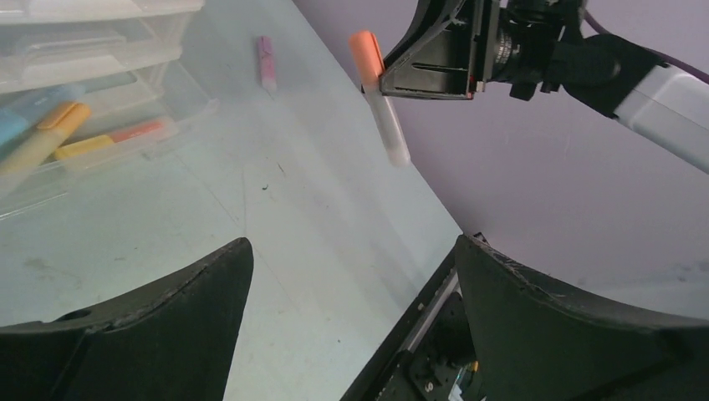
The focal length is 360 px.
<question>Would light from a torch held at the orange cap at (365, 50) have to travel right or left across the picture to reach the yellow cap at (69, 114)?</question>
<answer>Left.</answer>
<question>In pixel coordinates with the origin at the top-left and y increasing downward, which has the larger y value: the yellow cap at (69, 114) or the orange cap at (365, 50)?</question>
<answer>The yellow cap.</answer>
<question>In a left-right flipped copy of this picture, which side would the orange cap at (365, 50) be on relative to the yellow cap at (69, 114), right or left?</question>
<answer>Left.</answer>
